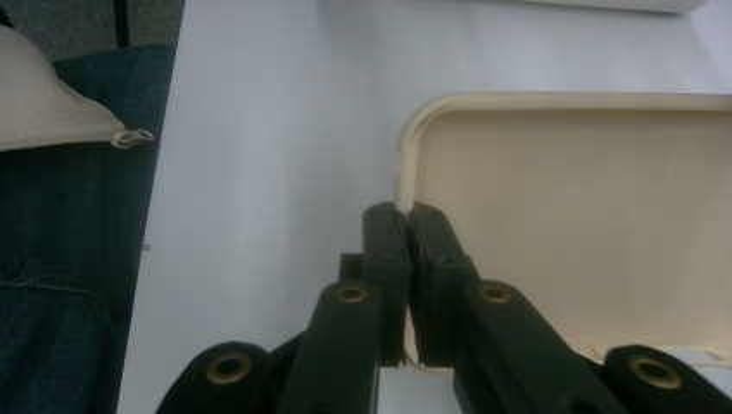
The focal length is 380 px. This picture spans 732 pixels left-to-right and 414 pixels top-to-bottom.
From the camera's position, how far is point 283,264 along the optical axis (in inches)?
7.06

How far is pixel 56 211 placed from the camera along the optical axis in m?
0.23

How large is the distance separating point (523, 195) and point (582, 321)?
0.202 ft

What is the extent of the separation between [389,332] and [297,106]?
16.6cm

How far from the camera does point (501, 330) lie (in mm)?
61

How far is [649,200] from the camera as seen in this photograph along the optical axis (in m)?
0.14

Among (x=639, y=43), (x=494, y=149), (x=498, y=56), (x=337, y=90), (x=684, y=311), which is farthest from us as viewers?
(x=639, y=43)

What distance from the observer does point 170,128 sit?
20.0 centimetres

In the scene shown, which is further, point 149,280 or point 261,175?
point 261,175

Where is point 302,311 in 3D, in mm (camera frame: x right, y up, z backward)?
(-29, -48, -173)

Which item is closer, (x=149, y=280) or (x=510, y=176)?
(x=510, y=176)

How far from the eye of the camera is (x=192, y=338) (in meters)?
0.16

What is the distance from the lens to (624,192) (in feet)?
0.44

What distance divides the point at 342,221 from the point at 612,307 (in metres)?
0.12

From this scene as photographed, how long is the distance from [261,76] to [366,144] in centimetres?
7.5

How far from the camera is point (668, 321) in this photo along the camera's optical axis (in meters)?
0.15

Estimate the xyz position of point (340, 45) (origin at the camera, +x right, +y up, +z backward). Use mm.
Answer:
(-16, 102, -237)

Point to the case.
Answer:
(560, 226)
